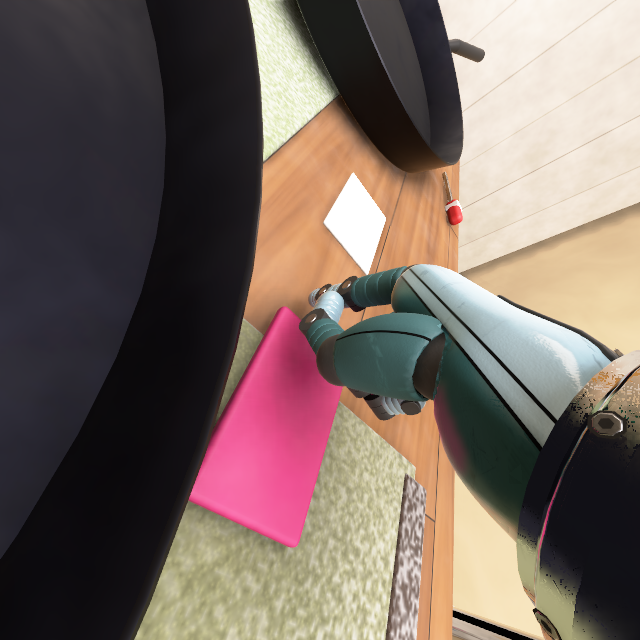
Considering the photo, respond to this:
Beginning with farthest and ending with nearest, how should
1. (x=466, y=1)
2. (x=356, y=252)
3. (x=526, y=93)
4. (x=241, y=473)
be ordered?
(x=526, y=93) → (x=466, y=1) → (x=356, y=252) → (x=241, y=473)

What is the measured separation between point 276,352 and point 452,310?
9.5cm

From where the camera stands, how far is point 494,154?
206.6 centimetres

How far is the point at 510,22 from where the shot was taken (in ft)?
5.344

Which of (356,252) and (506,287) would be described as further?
(506,287)

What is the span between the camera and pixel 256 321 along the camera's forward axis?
16.9 centimetres

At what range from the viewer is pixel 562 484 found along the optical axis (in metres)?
0.041

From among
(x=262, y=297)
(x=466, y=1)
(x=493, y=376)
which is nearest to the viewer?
(x=493, y=376)

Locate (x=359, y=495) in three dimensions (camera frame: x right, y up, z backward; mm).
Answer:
(23, -102, -178)

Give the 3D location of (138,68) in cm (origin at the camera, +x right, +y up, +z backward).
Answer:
(-8.2, 11.3, -13.7)

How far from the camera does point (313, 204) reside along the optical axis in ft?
0.796

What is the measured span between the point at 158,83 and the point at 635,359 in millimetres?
197

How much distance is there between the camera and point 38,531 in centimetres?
7.8

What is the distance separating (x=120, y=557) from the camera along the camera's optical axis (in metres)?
0.063

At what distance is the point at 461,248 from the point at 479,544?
2092 millimetres

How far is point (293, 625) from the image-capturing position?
0.129m

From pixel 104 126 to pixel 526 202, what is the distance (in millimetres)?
2737

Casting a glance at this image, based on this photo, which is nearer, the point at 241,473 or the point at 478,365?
the point at 478,365

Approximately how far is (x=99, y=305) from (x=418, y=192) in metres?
0.445

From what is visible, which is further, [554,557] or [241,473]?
[241,473]

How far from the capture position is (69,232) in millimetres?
104

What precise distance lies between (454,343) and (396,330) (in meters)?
0.016

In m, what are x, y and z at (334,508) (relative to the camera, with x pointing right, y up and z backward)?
(0.008, -0.100, -0.162)
